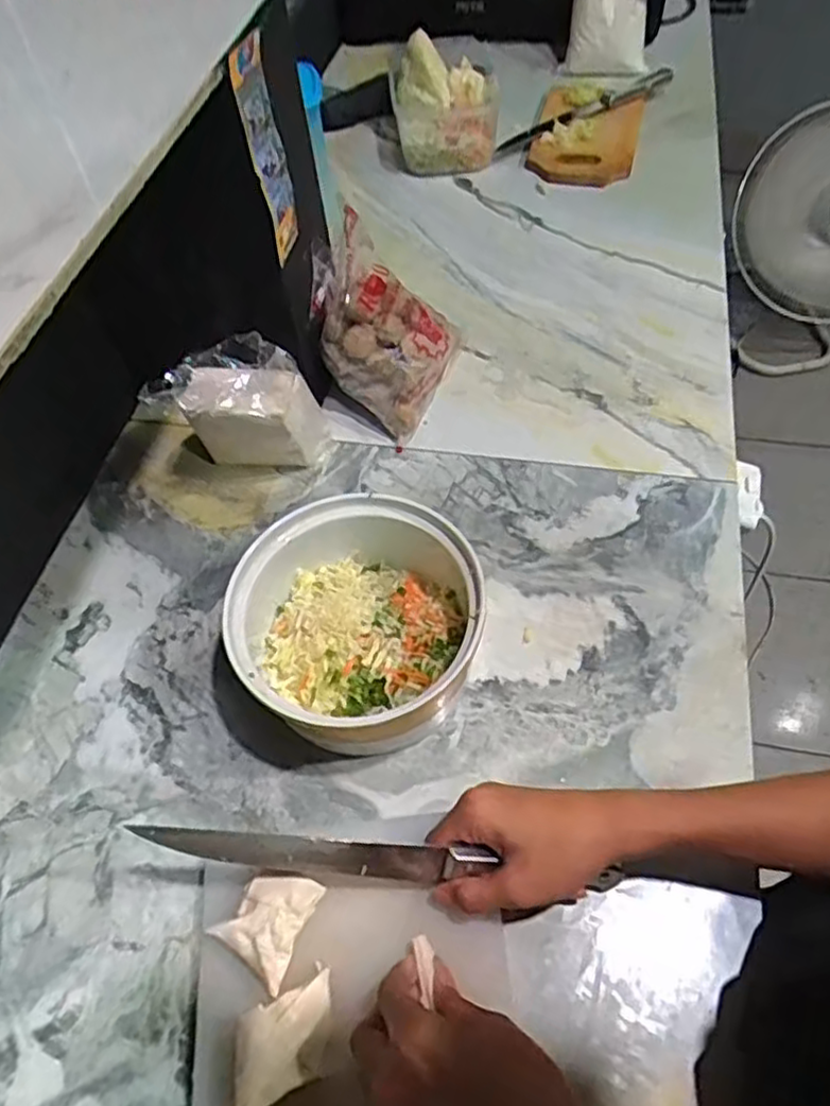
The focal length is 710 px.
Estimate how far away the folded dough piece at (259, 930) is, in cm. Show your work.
Endpoints: (316, 882), (243, 962)
Physical size ≈ 6.8 cm
Size in pixels = √((316 − 243)² + (962 − 882)²) = 108 px
Depth = focal length × physical size ÷ size in pixels = 710 × 6.8 ÷ 108 = 44.7 cm
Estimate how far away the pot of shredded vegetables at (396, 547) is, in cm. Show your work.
Endpoints: (221, 625), (484, 625)
Physical size ≈ 19.5 cm
Size in pixels = 484 − 221 = 263 px
Depth = focal length × physical size ÷ size in pixels = 710 × 19.5 ÷ 263 = 52.6 cm
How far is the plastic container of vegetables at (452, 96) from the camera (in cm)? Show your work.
Endpoints: (419, 29), (420, 175)
Physical size ≈ 18.3 cm
Size in pixels = √((420 − 419)² + (175 − 29)²) = 146 px
Depth = focal length × physical size ÷ size in pixels = 710 × 18.3 ÷ 146 = 89.0 cm
